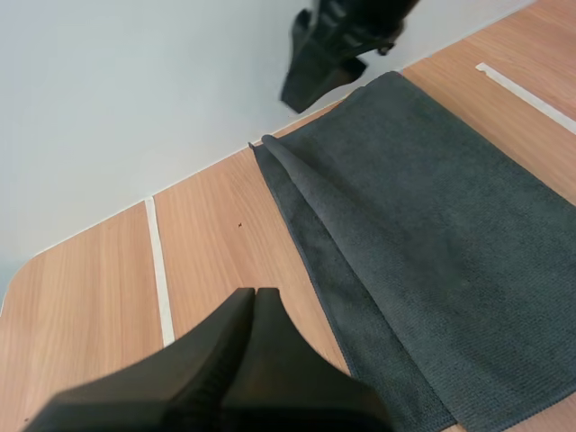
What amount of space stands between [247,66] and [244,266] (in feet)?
0.71

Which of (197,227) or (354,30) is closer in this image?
(354,30)

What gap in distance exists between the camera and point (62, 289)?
0.42m

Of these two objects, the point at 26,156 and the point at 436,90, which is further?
the point at 436,90

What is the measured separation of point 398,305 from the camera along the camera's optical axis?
0.28 m

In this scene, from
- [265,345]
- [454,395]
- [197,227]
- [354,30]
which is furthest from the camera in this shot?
[197,227]

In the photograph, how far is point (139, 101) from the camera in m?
0.37

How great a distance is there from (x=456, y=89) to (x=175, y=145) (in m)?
0.34

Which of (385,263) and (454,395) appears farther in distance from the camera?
(385,263)

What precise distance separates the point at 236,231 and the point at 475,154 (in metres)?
0.26

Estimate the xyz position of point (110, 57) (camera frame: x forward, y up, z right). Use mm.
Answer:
(325, 148, -172)

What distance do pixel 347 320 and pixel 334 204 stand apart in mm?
118

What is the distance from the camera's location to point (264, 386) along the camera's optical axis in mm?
58

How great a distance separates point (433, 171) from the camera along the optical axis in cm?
34.3

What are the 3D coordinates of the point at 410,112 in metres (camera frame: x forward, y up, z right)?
(0.393, 0.115, 0.132)

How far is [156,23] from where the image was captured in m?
0.32

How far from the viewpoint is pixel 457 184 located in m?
0.33

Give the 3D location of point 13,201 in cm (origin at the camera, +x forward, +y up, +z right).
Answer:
(40.0, 1.5, -32.5)

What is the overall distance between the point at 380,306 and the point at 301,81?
187mm

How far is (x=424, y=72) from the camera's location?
44.0 cm

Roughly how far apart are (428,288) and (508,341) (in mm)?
65

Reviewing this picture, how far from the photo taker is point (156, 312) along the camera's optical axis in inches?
14.23

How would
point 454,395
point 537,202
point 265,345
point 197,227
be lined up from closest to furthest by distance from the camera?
point 265,345
point 454,395
point 537,202
point 197,227
